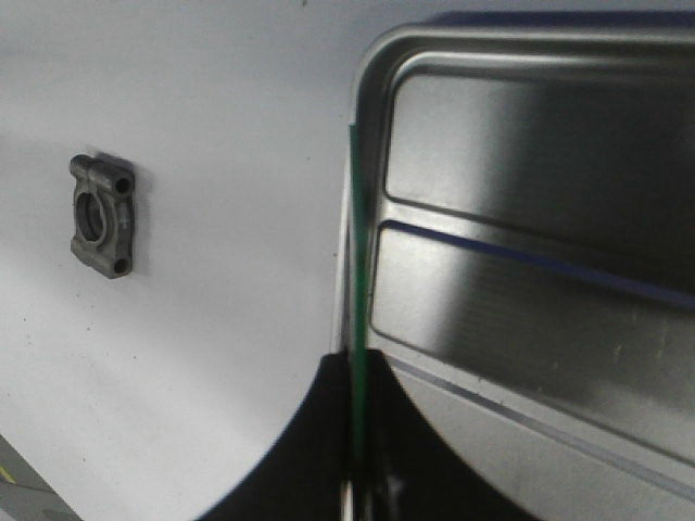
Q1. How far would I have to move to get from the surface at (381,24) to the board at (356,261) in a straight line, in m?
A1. The distance of the surface at (381,24) from the board at (356,261) is about 0.068 m.

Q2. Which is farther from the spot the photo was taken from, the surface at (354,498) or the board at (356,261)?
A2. Checking the surface at (354,498) against the board at (356,261), the farther from the camera turns out to be the board at (356,261).

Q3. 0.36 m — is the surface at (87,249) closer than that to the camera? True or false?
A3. true

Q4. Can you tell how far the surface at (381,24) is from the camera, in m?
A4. In camera coordinates, the surface at (381,24) has a depth of 0.154 m.

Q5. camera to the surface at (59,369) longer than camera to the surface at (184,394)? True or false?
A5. true

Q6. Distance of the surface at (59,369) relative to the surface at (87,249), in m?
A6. The direct distance between the surface at (87,249) and the surface at (59,369) works out to 0.127 m.

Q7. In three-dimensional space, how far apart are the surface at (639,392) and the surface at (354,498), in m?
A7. Measured in 3D, the distance from the surface at (639,392) to the surface at (354,498) is 0.074 m.

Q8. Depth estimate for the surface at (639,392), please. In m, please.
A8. The distance from the camera to the surface at (639,392) is 0.127 m.

